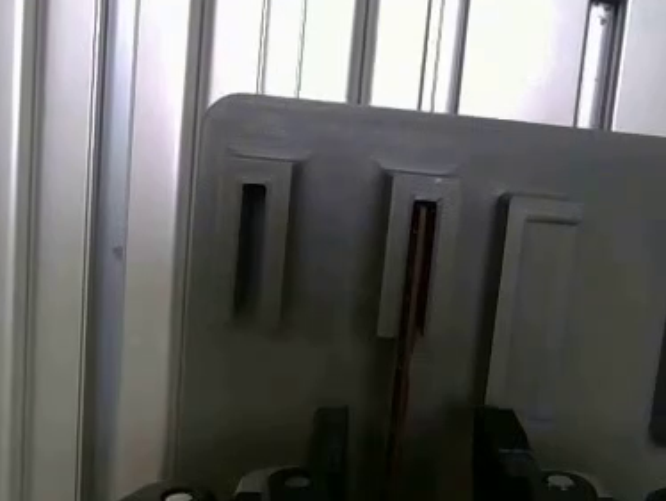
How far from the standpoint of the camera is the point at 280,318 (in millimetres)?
168

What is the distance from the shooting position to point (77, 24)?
0.560ft

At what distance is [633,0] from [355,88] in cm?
7.2

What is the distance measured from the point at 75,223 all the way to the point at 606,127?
0.442 ft

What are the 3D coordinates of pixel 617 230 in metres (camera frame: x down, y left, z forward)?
(-0.005, -0.069, 0.168)

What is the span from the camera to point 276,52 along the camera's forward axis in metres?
0.17

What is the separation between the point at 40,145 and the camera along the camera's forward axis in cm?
17.5

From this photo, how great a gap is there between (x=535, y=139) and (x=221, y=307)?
3.35 inches

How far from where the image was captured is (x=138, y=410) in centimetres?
18.4

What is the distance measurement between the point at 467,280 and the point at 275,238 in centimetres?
4.9

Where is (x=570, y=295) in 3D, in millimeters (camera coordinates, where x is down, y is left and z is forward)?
(11, -58, 170)

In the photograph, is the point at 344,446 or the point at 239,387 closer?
the point at 344,446

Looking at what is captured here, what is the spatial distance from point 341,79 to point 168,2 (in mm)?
45

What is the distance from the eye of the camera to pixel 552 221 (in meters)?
0.16

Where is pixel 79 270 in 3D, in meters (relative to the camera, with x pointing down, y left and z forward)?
(0.005, 0.064, 0.179)

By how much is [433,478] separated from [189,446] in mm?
61

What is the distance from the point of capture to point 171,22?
0.560ft

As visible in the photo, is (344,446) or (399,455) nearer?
(344,446)

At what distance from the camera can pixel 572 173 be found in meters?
0.17

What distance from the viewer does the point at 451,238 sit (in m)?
0.16
